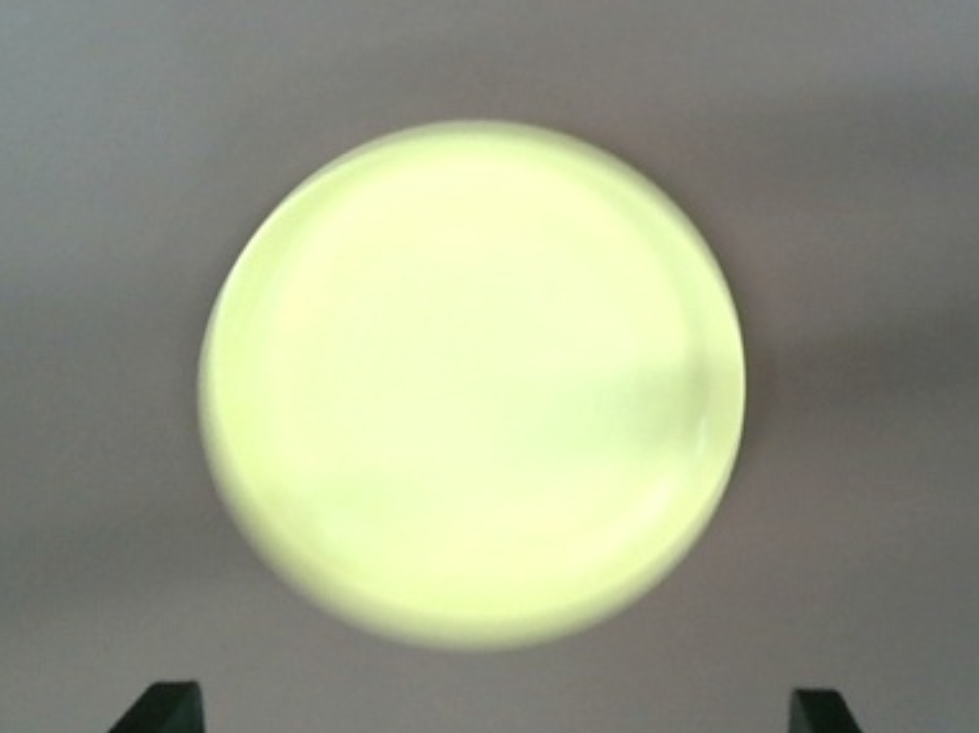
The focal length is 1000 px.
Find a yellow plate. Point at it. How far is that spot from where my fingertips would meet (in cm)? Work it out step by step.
Where the fingertips would meet: pixel (507, 713), depth ≈ 16.4 cm
Yellow plate: pixel (472, 354), depth ≈ 35.1 cm
Ahead = object depth - fingertip depth = 35.1 - 16.4 = 18.7 cm
Right of the fingertips ≈ -2.5 cm
Down from the fingertips ≈ -5.9 cm
Distance = √(ahead² + right² + down²) = √(18.7² + (-2.5)² + (-5.9)²) = 19.8 cm
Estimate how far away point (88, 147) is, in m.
0.328
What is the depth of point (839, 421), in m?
0.365
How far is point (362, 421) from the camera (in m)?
0.357
